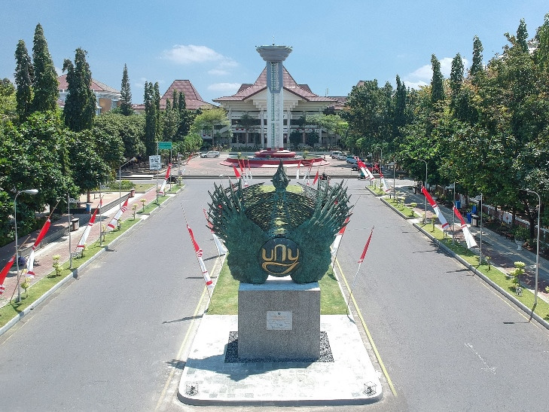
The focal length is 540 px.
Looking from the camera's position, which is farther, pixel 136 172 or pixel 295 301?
pixel 136 172

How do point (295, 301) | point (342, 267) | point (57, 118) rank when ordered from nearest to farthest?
point (295, 301)
point (342, 267)
point (57, 118)

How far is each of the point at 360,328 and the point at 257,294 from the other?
469 centimetres

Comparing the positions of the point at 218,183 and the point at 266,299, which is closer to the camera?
the point at 266,299

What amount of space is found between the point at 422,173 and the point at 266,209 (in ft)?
101

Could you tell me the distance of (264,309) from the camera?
16.4 meters

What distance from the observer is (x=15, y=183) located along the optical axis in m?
26.7

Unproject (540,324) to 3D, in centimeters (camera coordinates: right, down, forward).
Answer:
(935, 416, 1909)

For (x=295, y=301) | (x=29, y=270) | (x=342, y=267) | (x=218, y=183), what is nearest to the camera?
(x=295, y=301)

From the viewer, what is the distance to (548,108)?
2767 cm

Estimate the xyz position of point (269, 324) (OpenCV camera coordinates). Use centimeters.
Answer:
(-14, 357, 1641)

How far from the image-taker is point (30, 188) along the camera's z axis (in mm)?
26969

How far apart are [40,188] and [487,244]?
24.7 m

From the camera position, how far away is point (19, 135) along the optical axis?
28.7 meters

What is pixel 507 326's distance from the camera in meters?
19.0

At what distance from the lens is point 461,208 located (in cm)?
4256

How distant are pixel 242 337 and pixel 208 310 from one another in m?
4.27

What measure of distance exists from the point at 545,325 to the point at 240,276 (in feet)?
35.5

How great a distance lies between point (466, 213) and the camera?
40.7 m

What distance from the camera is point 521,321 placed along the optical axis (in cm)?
1942

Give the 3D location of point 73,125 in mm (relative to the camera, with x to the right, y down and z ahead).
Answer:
(-15398, -6171, 41594)

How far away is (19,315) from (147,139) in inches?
2015

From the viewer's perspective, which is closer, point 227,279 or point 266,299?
point 266,299
